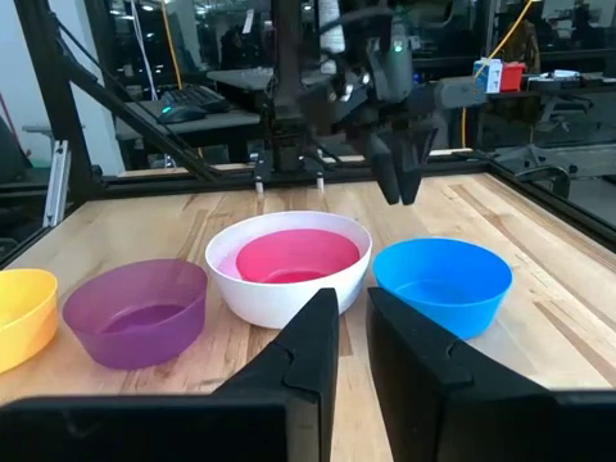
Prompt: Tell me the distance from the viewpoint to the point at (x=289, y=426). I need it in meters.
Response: 0.035 meters.

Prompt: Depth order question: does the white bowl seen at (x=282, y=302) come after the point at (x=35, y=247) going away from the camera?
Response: No.

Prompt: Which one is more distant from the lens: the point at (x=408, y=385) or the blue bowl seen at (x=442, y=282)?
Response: The blue bowl seen at (x=442, y=282).

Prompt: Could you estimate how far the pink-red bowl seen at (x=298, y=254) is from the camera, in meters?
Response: 0.460 meters.

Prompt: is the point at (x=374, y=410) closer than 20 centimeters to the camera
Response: No.

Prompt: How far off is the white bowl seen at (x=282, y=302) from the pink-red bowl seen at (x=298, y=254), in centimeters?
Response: 13.2 centimeters.

